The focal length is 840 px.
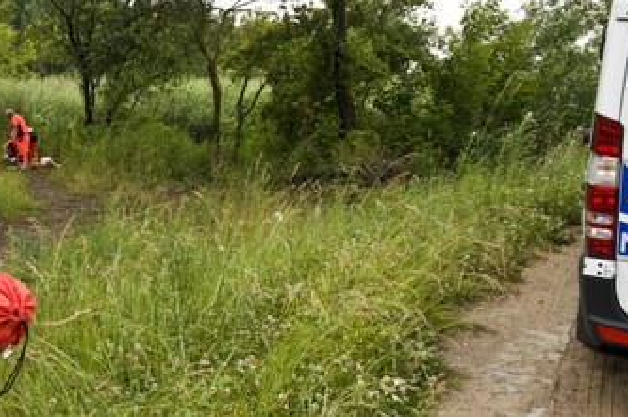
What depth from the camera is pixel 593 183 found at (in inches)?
164

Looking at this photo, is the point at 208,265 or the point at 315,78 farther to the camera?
the point at 315,78

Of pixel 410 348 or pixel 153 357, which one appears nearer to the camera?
pixel 153 357

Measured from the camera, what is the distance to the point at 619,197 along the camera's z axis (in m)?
4.07

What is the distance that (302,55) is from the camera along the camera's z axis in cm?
1663

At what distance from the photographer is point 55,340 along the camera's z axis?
3.88 m

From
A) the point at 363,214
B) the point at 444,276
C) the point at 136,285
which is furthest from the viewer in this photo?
the point at 363,214

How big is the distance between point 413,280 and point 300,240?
2.56 feet

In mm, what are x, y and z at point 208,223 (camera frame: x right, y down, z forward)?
(-857, 122, 6767)

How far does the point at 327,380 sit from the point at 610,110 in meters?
1.74

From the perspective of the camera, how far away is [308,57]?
1660 centimetres

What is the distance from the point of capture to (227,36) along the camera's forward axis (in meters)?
17.6

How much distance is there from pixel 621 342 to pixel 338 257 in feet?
5.73

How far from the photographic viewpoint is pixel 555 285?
260 inches

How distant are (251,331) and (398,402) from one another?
0.76 metres

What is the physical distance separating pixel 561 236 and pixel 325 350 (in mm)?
4554

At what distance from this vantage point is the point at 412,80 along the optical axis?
52.8 feet

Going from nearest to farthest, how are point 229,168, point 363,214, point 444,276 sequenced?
point 444,276 < point 363,214 < point 229,168

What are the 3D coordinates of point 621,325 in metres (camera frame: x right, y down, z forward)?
(1.34, 0.53, 4.12)

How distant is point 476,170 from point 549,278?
2.41 metres

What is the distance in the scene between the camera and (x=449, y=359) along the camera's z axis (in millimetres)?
4922

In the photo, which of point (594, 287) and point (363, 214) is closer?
point (594, 287)

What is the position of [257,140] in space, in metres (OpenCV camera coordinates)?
(-1.22, -1.42, 17.82)
